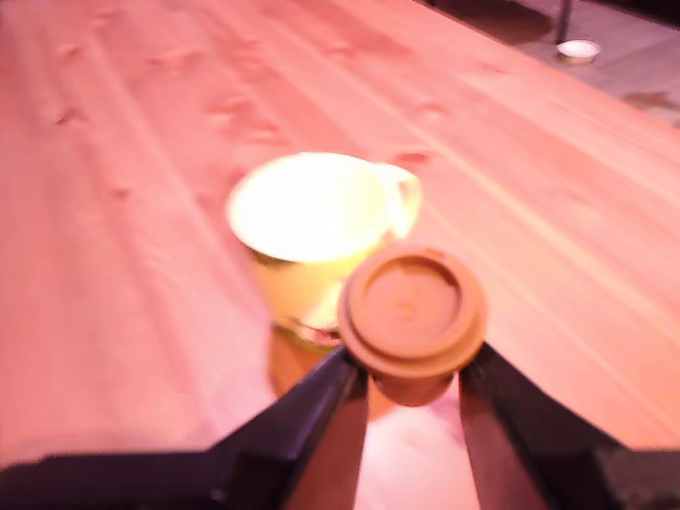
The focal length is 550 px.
Estimate the capsule's real width, not how big it looks in the image. Report lengths in inches. Roughly is fine. Digits only. Answer: 1
How far into the scene is the capsule, counting from the camera in inches? Roughly is fine. Digits only. Answer: 4
